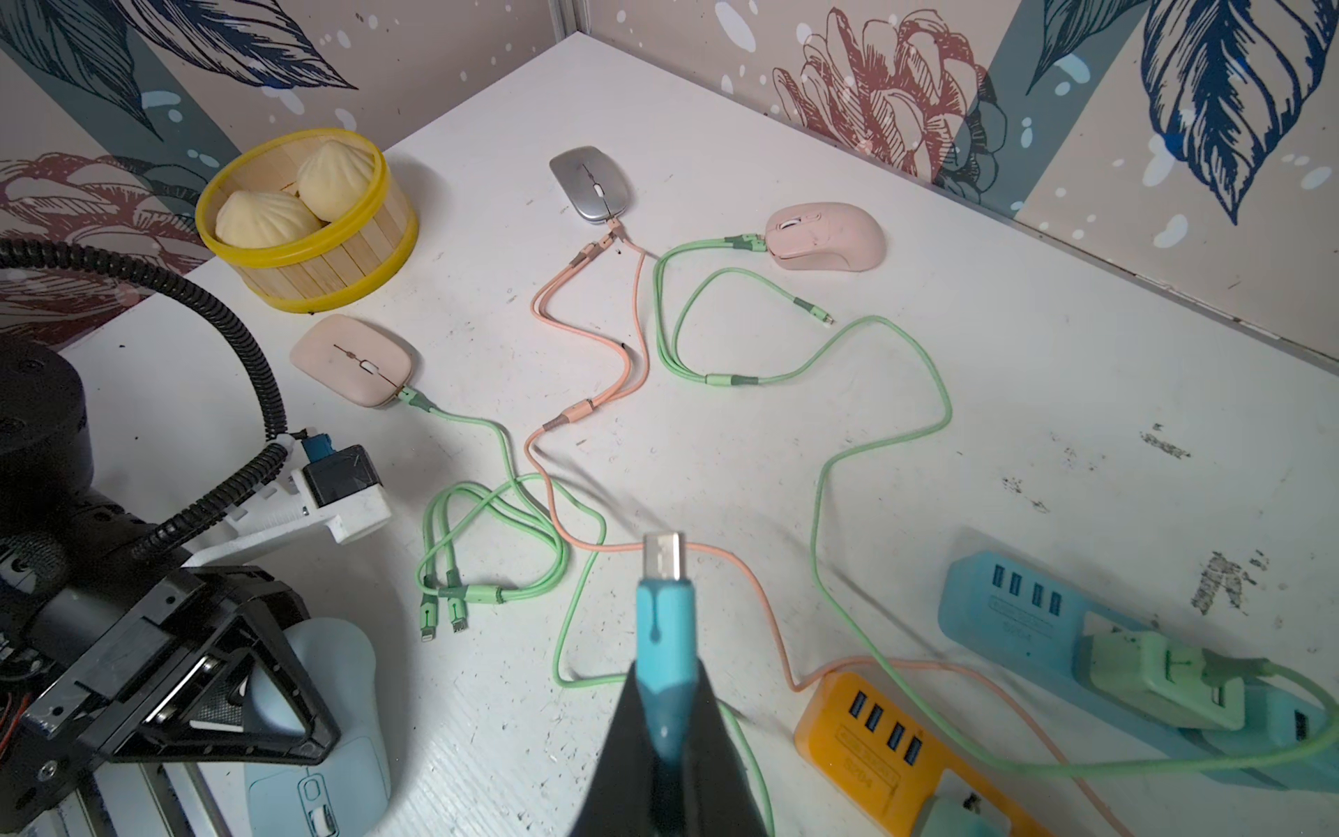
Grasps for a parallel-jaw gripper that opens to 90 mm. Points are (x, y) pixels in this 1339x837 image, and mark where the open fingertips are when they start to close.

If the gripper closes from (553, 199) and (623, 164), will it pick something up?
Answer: Yes

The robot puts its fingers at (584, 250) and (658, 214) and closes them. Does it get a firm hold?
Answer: No

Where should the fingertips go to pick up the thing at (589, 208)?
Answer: [[559, 207], [632, 178]]

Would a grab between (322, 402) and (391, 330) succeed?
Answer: Yes

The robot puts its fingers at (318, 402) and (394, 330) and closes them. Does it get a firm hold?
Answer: Yes

